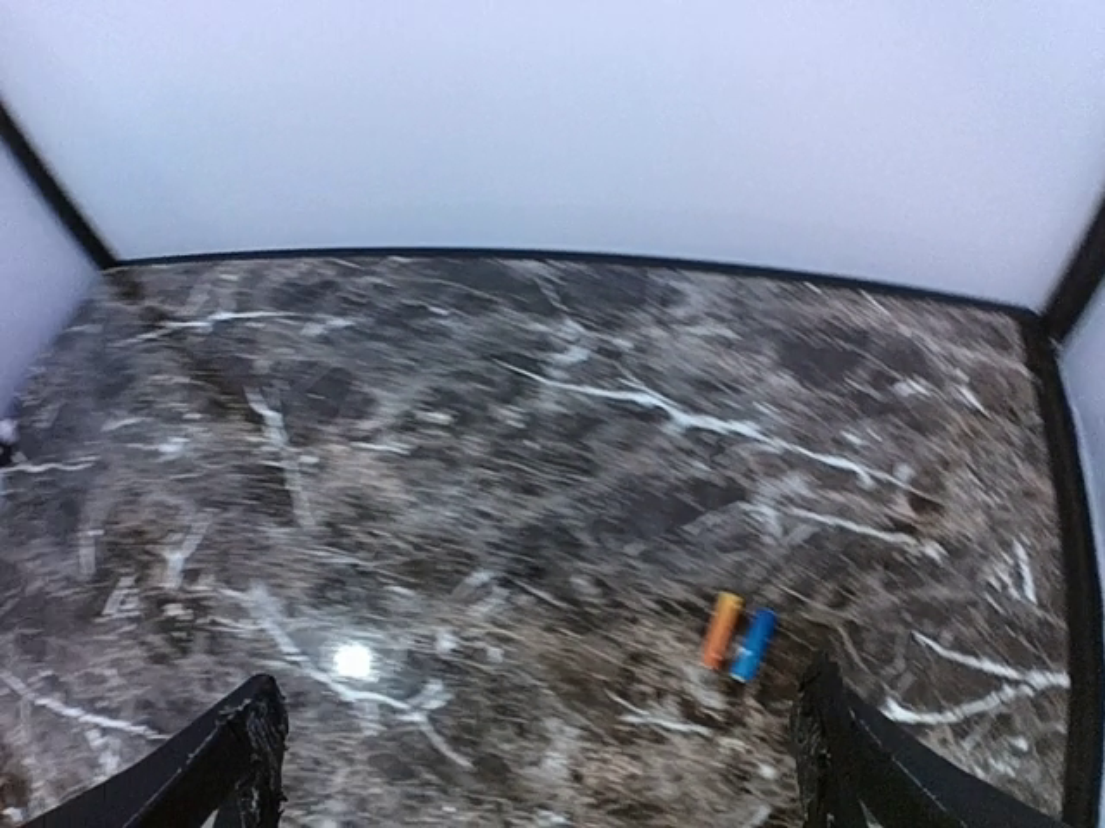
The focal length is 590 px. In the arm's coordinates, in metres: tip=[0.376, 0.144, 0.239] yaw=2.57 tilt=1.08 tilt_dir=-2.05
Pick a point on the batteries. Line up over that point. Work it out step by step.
Batteries: pixel (751, 646)
Where the gripper would land: (607, 760)
Error right in the image ~ 0.081 m
Error up in the image ~ 0.055 m
Image right, in the arm's axes = (cos(yaw), sin(yaw)) = (cos(2.57), sin(2.57)) = (-0.841, 0.541)
Image up, in the arm's axes = (-sin(yaw), cos(yaw)) = (-0.541, -0.841)
Move = error right * image right + error up * image up = 0.081 * (-0.841, 0.541) + 0.055 * (-0.541, -0.841) = (-0.098, -0.002) m
Goal = tip + move = (0.376, 0.144) + (-0.098, -0.002) = (0.278, 0.142) m
Length of the move = sqrt((-0.098)**2 + (-0.002)**2) = 0.098 m
Lined up before moving (within 0.02 m)? 0.098 >= 0.02, so no
